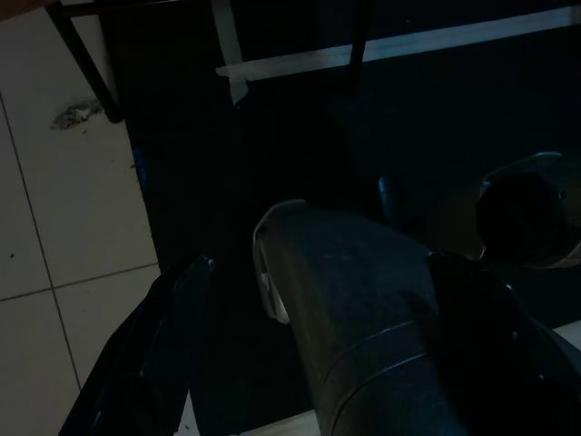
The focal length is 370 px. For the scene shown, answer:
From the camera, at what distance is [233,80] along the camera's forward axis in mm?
576

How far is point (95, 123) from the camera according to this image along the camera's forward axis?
26.36 inches

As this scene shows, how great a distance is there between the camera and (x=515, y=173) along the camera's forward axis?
0.30 metres

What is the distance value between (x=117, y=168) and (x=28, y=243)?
0.21 m

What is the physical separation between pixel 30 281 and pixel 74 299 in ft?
0.27

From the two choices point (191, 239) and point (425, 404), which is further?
point (191, 239)

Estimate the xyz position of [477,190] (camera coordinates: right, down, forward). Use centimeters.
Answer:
(18.2, -2.7, 36.5)

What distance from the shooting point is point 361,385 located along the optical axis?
102 millimetres

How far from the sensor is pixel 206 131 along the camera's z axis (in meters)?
0.57

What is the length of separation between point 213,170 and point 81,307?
1.207 feet

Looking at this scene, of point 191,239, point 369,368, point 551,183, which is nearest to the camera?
point 369,368

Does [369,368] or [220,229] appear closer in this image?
[369,368]

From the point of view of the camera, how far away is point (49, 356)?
0.65 meters

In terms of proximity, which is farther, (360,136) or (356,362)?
(360,136)

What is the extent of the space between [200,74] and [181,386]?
1.842 feet

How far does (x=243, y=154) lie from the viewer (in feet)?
1.89

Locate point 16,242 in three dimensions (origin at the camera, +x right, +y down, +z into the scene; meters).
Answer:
(-0.494, 0.044, 0.655)

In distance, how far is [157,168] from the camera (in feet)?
1.84

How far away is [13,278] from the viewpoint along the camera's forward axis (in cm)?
65.1

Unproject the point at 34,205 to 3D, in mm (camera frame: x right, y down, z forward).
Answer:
(-470, -21, 668)

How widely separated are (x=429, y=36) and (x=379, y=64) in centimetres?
10.8

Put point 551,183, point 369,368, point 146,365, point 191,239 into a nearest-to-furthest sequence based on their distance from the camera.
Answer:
point 146,365, point 369,368, point 551,183, point 191,239

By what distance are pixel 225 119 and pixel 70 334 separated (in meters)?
0.48
